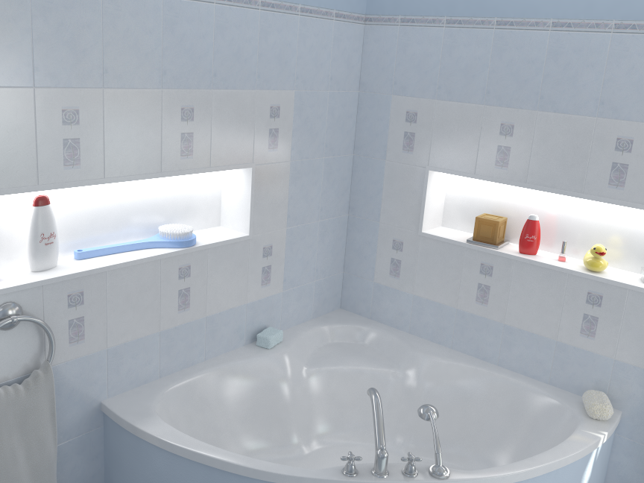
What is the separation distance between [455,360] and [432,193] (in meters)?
0.84

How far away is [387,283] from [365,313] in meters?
0.25

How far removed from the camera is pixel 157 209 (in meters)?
2.86

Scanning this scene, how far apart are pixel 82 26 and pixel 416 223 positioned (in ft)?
6.05

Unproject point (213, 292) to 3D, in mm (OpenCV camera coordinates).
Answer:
(-488, 230, 2971)

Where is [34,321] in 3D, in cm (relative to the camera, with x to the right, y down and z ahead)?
(-99, 28, 227)

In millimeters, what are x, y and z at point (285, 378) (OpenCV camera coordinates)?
(-171, 647, 3130)

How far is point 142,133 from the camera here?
2488mm

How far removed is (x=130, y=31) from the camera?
2.35 metres

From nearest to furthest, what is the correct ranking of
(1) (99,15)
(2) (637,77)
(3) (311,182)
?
(1) (99,15), (2) (637,77), (3) (311,182)

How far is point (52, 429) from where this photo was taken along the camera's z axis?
241 cm

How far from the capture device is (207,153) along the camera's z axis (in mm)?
2759

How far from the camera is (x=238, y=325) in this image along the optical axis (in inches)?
124

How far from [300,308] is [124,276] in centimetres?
115

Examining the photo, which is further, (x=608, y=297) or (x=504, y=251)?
(x=504, y=251)

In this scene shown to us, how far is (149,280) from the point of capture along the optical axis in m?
2.67

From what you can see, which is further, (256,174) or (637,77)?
(256,174)

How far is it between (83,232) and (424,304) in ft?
5.64

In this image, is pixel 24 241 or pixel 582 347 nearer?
pixel 24 241

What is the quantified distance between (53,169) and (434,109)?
1.79 meters

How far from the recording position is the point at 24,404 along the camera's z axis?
2287mm

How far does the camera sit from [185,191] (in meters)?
2.96

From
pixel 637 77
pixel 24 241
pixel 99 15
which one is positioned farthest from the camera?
pixel 637 77
